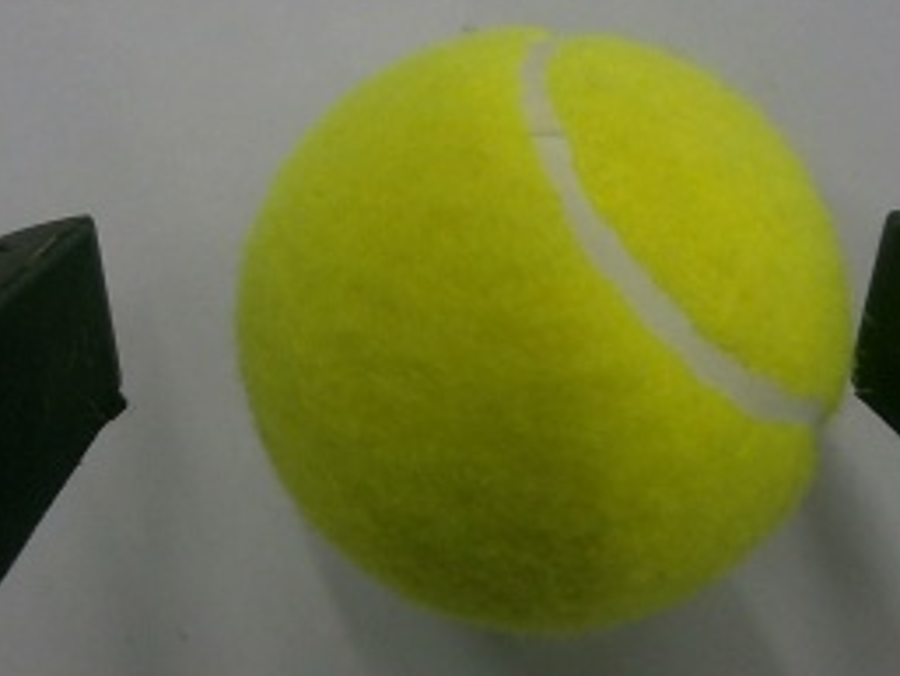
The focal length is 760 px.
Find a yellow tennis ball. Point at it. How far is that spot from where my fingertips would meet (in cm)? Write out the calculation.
Where the fingertips would meet: pixel (489, 313), depth ≈ 11.2 cm
Yellow tennis ball: pixel (548, 352), depth ≈ 6.0 cm
Forward = object depth − fingertip depth = 6.0 − 11.2 = -5.2 cm
Right of the fingertips ≈ 0.0 cm
Down from the fingertips ≈ -0.1 cm
Distance = √(forward² + right² + down²) = √((-5.2)² + 0.0² + (-0.1)²) = 5.2 cm
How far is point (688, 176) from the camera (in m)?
0.062
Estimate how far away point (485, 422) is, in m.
0.061
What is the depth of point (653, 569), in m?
0.065
